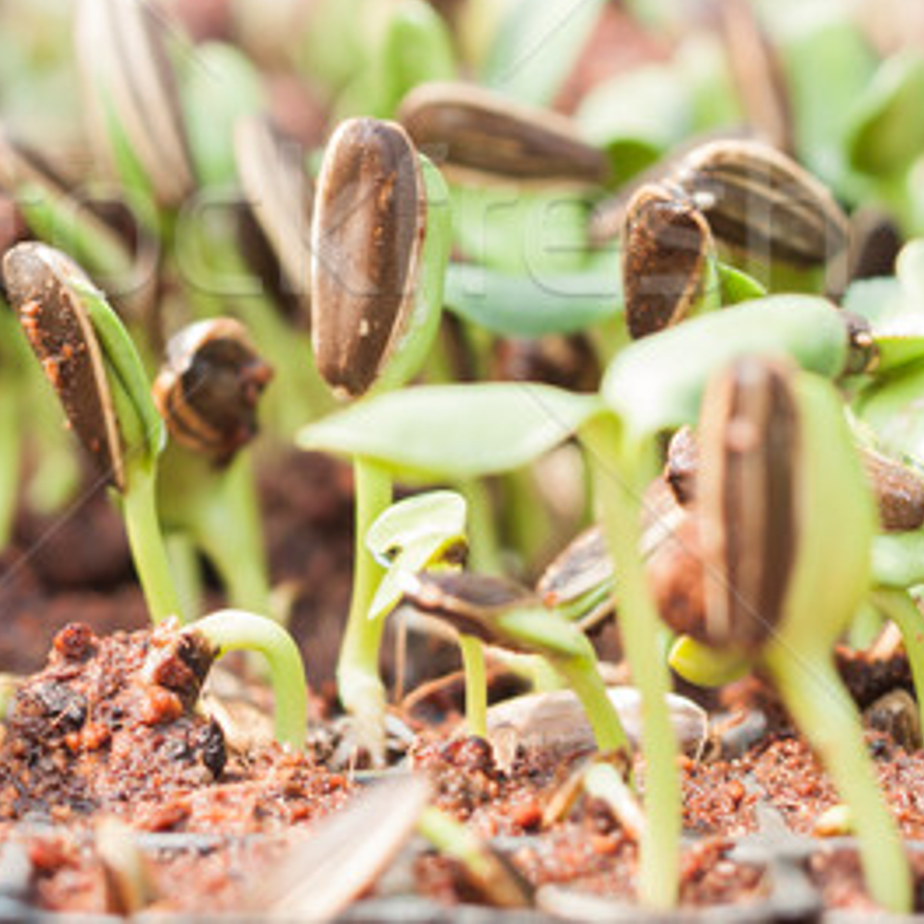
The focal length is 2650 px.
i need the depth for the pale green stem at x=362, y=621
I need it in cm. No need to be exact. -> 14
